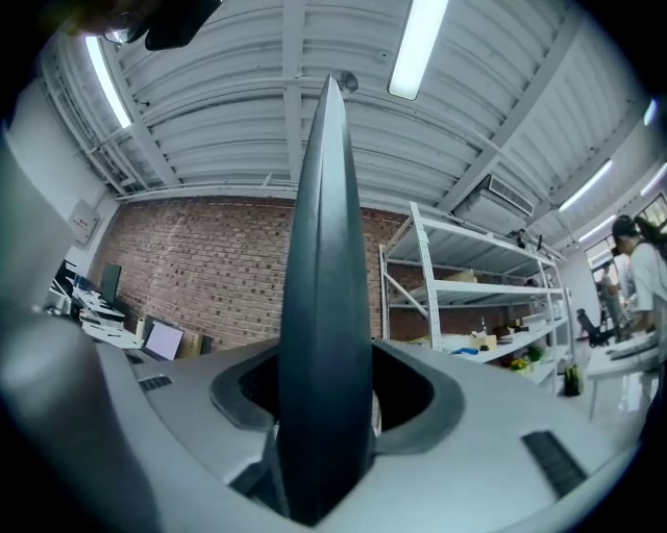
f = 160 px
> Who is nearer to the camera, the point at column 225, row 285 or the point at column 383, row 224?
The point at column 225, row 285, it seems.
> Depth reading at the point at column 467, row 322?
Looks like 1.3 m.
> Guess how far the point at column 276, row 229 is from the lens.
That's 1.5 m.
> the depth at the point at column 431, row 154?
About 1.3 m from the camera.
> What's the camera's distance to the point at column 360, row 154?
It's about 1.5 m away.
